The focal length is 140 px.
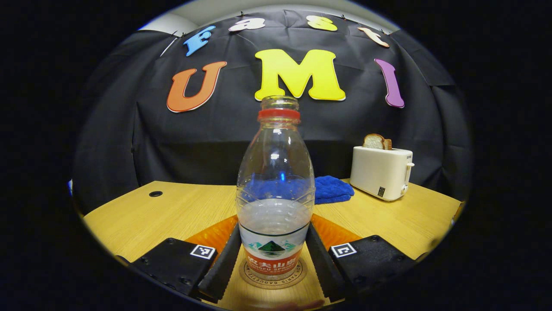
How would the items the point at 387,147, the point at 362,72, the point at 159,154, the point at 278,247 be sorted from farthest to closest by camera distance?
the point at 159,154, the point at 362,72, the point at 387,147, the point at 278,247

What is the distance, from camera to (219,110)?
1.393 feet

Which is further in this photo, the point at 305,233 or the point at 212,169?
the point at 212,169

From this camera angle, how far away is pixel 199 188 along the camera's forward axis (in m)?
0.412

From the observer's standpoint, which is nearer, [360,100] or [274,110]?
[274,110]

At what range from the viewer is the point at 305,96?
0.422 m

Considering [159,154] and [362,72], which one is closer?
[362,72]

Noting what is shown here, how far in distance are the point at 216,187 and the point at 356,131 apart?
552 millimetres

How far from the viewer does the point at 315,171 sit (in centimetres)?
46.4

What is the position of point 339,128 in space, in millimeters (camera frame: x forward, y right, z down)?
(431, 223, -115)

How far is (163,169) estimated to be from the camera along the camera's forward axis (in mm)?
457

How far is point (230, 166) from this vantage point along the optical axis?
0.448 meters

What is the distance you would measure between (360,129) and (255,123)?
1.253 feet

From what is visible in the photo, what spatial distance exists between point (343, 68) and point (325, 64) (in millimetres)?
76

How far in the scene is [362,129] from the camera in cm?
42.6

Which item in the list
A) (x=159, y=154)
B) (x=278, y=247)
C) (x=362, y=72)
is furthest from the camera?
(x=159, y=154)

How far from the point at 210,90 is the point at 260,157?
0.500 m

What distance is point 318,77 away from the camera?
411 millimetres

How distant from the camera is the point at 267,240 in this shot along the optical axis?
0.084m

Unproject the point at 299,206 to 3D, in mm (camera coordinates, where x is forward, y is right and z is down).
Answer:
(91, 17, 40)

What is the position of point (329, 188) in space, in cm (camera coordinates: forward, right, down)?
(35.7, 15.3, 10.3)

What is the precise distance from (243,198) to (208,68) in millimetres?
639

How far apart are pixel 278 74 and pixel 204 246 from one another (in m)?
0.546
